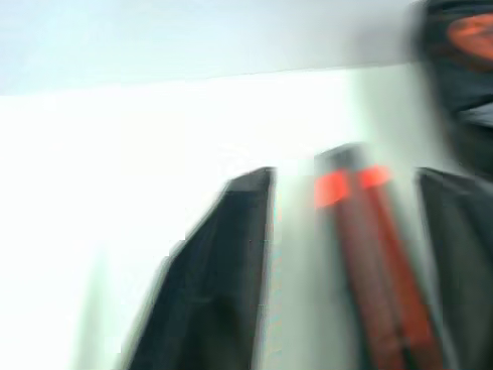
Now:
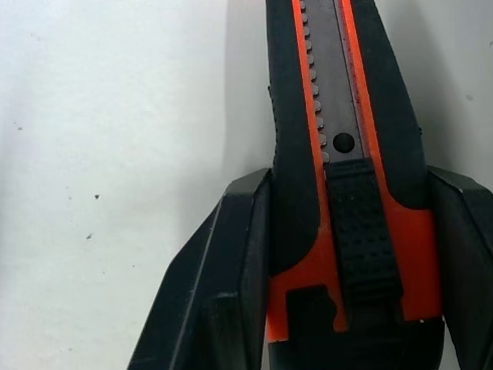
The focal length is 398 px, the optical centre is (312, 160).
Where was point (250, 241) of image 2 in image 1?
on the gripper
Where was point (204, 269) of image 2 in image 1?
on the gripper
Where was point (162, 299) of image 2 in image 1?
on the gripper
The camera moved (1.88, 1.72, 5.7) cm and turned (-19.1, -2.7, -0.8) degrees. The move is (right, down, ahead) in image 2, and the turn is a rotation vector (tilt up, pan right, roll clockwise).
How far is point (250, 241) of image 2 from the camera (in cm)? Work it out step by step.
Match in image 1: it moves with the camera, so can't triangulate
Depth by eye ≈ 6.9 cm
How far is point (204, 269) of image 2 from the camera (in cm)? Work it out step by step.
Match in image 1: it moves with the camera, so can't triangulate
Depth by eye ≈ 6.4 cm
